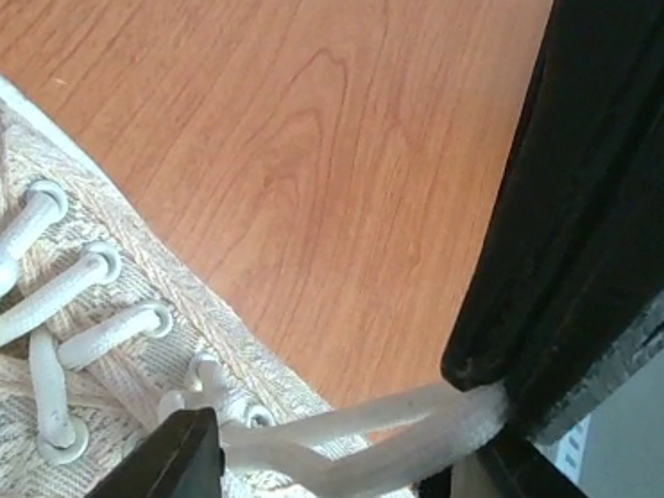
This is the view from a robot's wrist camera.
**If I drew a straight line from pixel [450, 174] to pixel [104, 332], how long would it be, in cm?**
Approximately 23.5 cm

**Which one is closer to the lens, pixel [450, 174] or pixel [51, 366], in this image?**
Pixel [51, 366]

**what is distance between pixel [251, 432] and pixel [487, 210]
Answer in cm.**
Approximately 26.1 cm

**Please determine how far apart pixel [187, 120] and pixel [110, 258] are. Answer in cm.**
Approximately 9.0 cm

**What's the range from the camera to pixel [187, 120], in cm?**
Approximately 22.3 cm

